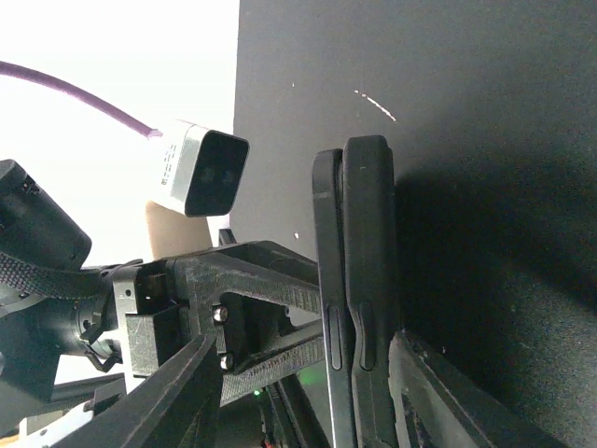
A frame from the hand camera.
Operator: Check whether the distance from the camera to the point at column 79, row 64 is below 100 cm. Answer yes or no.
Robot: Yes
